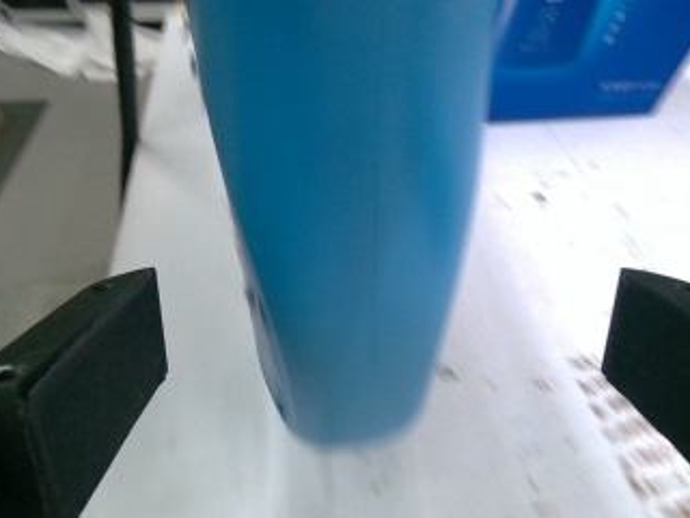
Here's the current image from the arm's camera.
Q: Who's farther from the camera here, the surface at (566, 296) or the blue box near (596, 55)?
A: Seen from the camera, of the surface at (566, 296) and the blue box near (596, 55) the further one is the blue box near (596, 55).
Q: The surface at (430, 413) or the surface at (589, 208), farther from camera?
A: Between the surface at (589, 208) and the surface at (430, 413), the one that lies farther from the camera is the surface at (589, 208).
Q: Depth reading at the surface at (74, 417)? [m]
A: The surface at (74, 417) appears at a camera distance of 0.065m.
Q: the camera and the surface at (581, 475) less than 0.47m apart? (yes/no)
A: yes
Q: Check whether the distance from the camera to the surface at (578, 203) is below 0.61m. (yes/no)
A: yes
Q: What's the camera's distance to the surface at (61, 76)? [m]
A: The surface at (61, 76) is at a depth of 1.632m.
